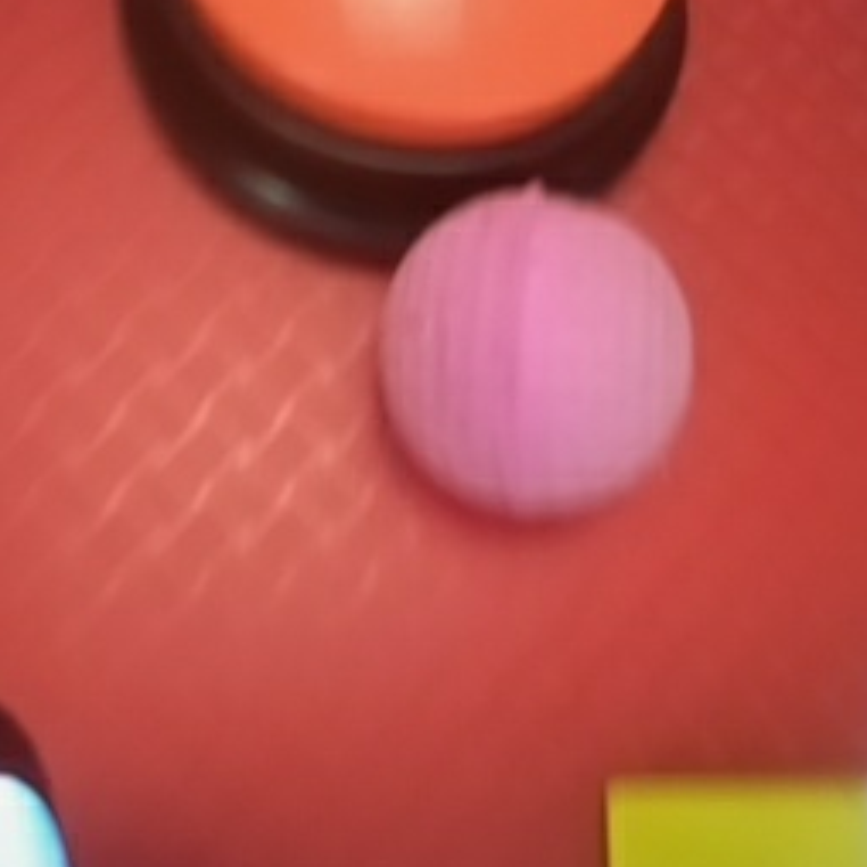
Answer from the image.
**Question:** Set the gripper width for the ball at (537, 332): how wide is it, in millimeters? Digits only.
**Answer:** 40

